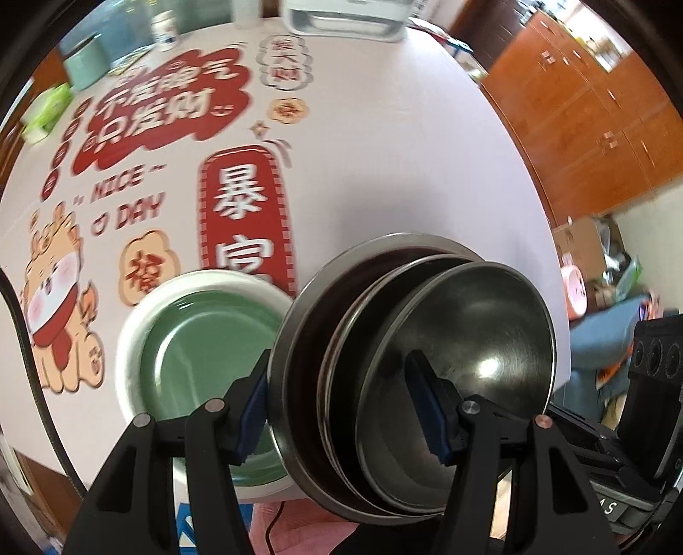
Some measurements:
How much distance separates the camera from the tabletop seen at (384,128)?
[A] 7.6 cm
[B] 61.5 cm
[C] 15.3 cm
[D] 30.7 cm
D
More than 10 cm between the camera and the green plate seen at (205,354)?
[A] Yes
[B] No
A
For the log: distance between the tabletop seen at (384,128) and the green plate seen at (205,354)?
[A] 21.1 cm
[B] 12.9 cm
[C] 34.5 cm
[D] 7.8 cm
C
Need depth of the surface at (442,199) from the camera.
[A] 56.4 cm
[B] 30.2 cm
B
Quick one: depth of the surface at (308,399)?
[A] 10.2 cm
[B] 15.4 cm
A
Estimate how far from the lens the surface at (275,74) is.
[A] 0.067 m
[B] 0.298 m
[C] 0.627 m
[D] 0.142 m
B
